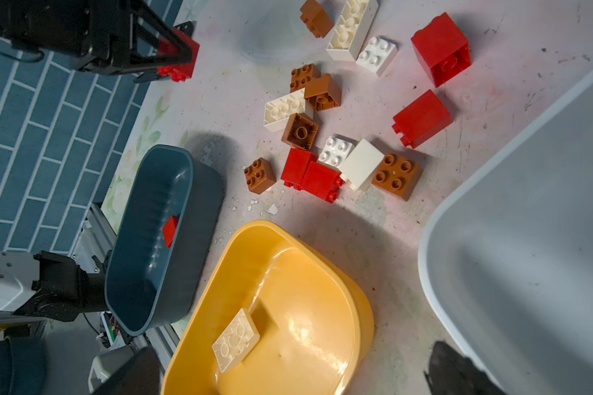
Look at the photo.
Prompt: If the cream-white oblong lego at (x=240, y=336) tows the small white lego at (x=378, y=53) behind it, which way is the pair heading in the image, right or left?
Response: Left

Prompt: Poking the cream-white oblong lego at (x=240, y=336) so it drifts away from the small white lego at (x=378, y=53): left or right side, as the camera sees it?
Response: Right

